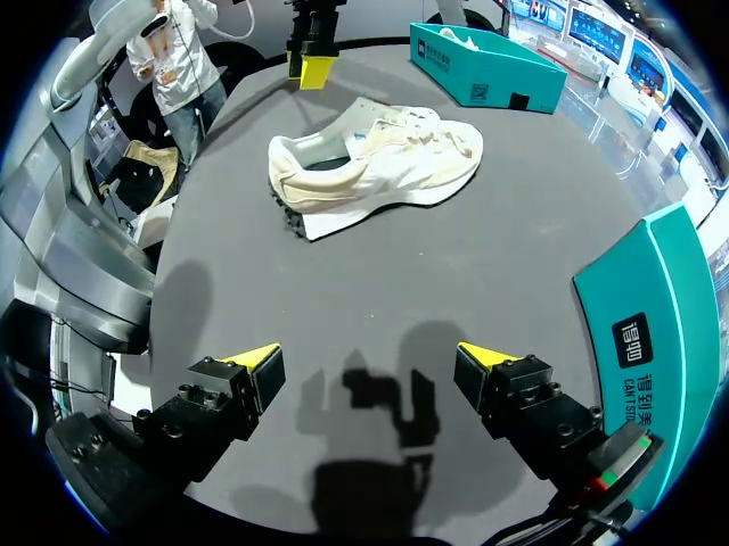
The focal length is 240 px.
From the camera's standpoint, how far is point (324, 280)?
264mm

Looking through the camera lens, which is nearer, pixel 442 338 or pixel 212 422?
pixel 212 422

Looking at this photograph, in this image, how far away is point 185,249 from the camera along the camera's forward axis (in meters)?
0.306

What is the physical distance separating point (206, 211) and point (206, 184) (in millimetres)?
77

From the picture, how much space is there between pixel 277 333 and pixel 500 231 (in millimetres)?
291

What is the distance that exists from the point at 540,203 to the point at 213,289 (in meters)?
0.478

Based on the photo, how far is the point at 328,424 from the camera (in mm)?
196

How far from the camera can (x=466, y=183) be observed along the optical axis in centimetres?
30.9

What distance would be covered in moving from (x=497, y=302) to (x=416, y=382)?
0.399 ft

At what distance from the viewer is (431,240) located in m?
0.275

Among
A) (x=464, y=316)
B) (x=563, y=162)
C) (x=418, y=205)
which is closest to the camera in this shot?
(x=464, y=316)

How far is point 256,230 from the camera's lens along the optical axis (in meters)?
0.306

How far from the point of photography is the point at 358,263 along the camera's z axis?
27.0 centimetres

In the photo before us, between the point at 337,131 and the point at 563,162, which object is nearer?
the point at 337,131

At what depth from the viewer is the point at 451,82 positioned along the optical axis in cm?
40.6

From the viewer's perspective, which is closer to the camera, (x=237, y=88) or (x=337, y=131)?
(x=337, y=131)

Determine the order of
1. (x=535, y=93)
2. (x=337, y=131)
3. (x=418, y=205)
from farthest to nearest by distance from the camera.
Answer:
(x=535, y=93), (x=418, y=205), (x=337, y=131)

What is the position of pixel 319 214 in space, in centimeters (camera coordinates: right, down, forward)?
(-6.0, -5.7, 28.3)

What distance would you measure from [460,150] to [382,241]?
0.499 feet

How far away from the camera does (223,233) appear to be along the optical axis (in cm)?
31.0

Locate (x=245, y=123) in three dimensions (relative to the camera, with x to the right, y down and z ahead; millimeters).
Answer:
(-300, -335, 459)

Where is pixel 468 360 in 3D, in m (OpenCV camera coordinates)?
(0.042, 0.042, 0.091)

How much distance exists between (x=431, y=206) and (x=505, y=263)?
11.7 cm
